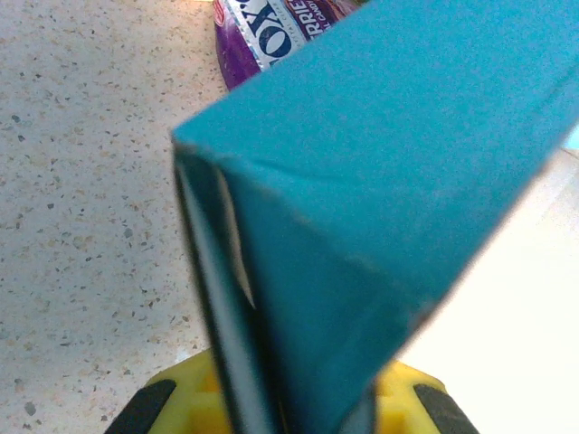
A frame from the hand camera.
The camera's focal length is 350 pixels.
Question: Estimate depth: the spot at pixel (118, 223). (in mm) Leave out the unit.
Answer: 185

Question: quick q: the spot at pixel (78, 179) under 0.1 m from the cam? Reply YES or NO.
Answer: NO.

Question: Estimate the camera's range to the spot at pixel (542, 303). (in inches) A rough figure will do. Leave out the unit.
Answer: 11

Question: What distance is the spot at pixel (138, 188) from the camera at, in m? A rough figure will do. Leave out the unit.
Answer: 0.20

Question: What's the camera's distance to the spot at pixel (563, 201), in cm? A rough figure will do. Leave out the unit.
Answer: 34

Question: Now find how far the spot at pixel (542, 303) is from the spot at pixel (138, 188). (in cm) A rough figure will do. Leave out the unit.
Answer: 32

